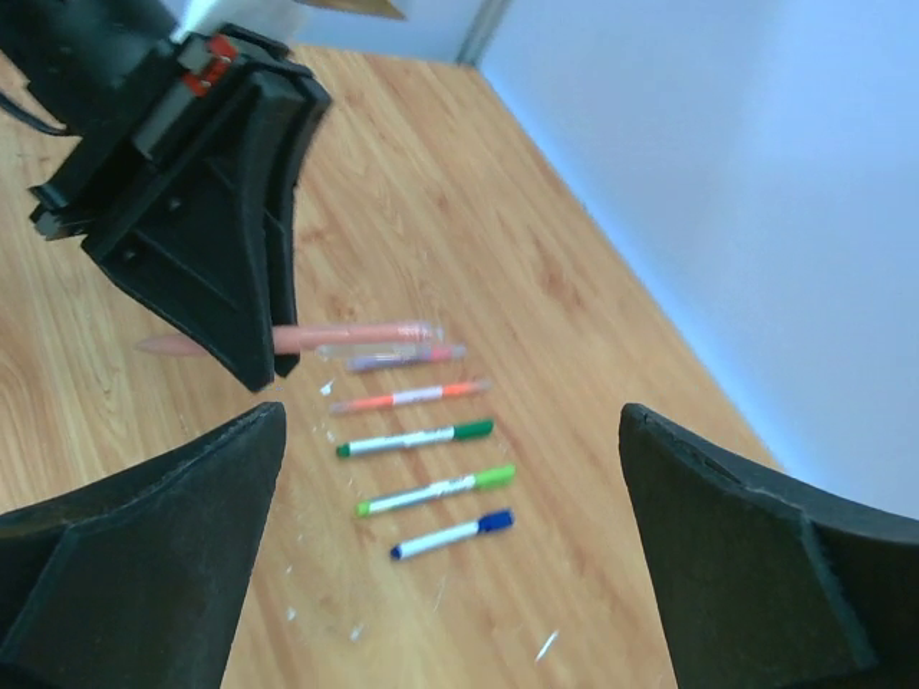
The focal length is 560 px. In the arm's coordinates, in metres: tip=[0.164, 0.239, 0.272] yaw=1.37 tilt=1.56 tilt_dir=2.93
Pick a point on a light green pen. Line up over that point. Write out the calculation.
Light green pen: pixel (498, 477)
Where the gripper would land: (240, 622)
Error right in the picture ≈ 0.174 m
Error up in the picture ≈ 0.126 m
Picture right, in the arm's axes = (cos(yaw), sin(yaw)) = (cos(1.37), sin(1.37)) = (0.199, 0.980)
Picture up, in the arm's axes = (-sin(yaw), cos(yaw)) = (-0.980, 0.199)
Move = error right · picture right + error up · picture up = 0.174 · (0.199, 0.980) + 0.126 · (-0.980, 0.199) = (-0.089, 0.196) m
New position = tip + move = (0.164, 0.239) + (-0.089, 0.196) = (0.075, 0.435) m
Distance to move = √((-0.089)² + 0.196²) = 0.215 m
Lined up to begin with (within 0.02 m)? 0.215 ≥ 0.02, so no
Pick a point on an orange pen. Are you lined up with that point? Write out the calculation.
Orange pen: pixel (477, 386)
Where the gripper would land: (240, 622)
Error right in the picture ≈ 0.159 m
Error up in the picture ≈ 0.214 m
Picture right, in the arm's axes = (cos(yaw), sin(yaw)) = (cos(1.37), sin(1.37)) = (0.199, 0.980)
Picture up, in the arm's axes = (-sin(yaw), cos(yaw)) = (-0.980, 0.199)
Move = error right · picture right + error up · picture up = 0.159 · (0.199, 0.980) + 0.214 · (-0.980, 0.199) = (-0.178, 0.198) m
New position = tip + move = (0.164, 0.239) + (-0.178, 0.198) = (-0.014, 0.437) m
Distance to move = √((-0.178)² + 0.198²) = 0.266 m
Lined up (within 0.02 m)? 0.266 ≥ 0.02, so no
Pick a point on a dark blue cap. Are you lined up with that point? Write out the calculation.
Dark blue cap: pixel (498, 520)
Where the gripper would land: (240, 622)
Error right in the picture ≈ 0.173 m
Error up in the picture ≈ 0.089 m
Picture right, in the arm's axes = (cos(yaw), sin(yaw)) = (cos(1.37), sin(1.37)) = (0.199, 0.980)
Picture up, in the arm's axes = (-sin(yaw), cos(yaw)) = (-0.980, 0.199)
Move = error right · picture right + error up · picture up = 0.173 · (0.199, 0.980) + 0.089 · (-0.980, 0.199) = (-0.053, 0.187) m
New position = tip + move = (0.164, 0.239) + (-0.053, 0.187) = (0.111, 0.426) m
Distance to move = √((-0.053)² + 0.187²) = 0.194 m
Lined up (within 0.02 m)? 0.194 ≥ 0.02, so no
